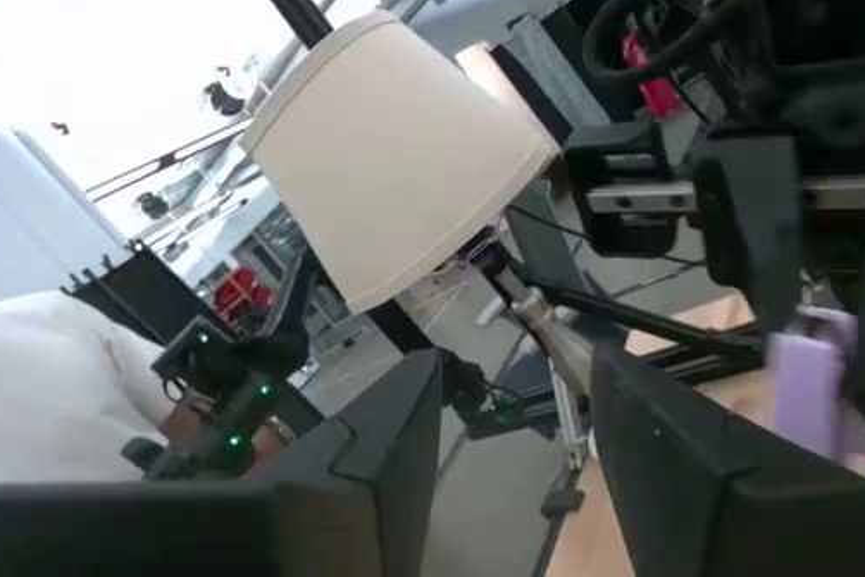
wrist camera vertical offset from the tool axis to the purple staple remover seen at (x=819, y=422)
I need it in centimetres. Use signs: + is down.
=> +2.5
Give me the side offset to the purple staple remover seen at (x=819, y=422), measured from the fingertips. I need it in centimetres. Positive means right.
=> +7.3
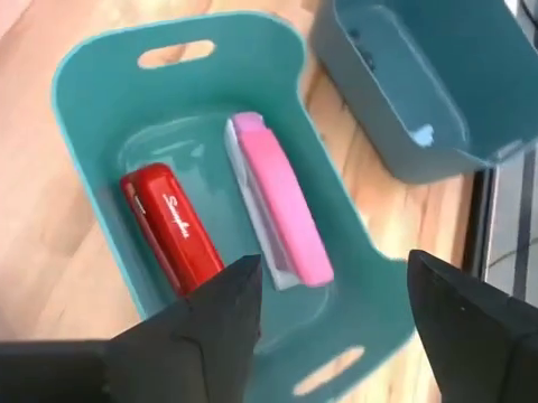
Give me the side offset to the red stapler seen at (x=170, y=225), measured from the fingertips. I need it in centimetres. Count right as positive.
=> -11.2
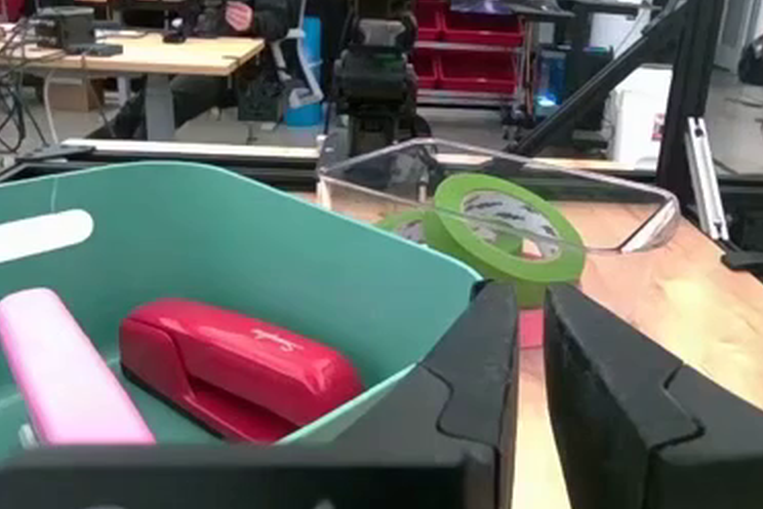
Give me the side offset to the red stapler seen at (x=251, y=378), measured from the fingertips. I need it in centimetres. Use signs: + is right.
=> -12.1
